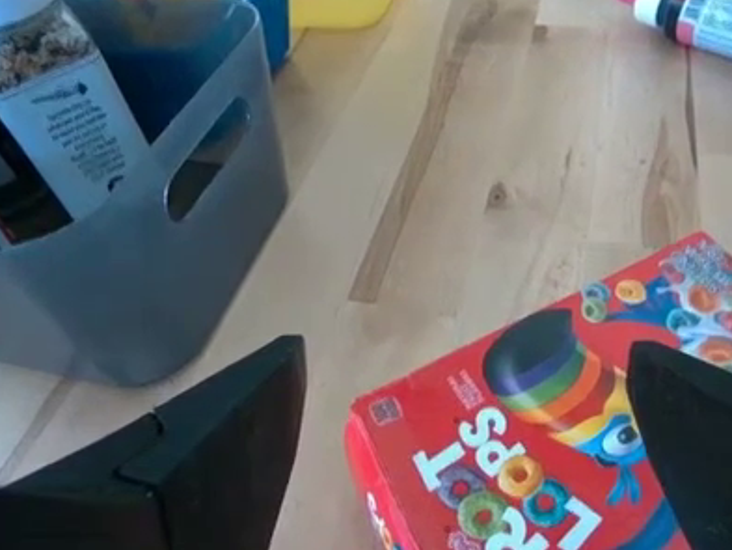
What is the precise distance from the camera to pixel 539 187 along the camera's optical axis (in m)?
0.261

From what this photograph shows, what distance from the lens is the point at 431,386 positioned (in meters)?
0.161

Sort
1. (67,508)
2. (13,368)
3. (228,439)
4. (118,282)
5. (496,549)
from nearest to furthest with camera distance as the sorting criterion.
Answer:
1. (67,508)
2. (228,439)
3. (496,549)
4. (118,282)
5. (13,368)

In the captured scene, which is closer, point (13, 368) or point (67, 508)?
point (67, 508)

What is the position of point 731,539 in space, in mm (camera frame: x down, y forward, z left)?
(35, 76, -48)

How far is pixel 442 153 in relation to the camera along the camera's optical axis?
0.286 metres

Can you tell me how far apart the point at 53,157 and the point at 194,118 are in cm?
8.5

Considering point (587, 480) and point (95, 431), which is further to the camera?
point (95, 431)

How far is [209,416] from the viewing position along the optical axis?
7.6cm

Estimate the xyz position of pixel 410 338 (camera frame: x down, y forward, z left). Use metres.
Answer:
(0.023, 0.220, -0.017)

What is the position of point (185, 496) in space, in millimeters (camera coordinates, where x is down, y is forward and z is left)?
(24, 66, 19)

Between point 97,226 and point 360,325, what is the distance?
0.318 ft

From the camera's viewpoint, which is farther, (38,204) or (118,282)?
(38,204)

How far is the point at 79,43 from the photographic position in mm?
229

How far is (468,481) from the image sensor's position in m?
0.145

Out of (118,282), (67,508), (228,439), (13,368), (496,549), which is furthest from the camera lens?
(13,368)

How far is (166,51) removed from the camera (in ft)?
0.891

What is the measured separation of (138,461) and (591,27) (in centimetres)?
35.8

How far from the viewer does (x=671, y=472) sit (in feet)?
0.296

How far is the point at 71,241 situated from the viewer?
0.548 feet

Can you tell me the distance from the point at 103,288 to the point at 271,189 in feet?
0.306

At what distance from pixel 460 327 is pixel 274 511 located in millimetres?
136

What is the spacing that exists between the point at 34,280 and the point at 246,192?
0.088m
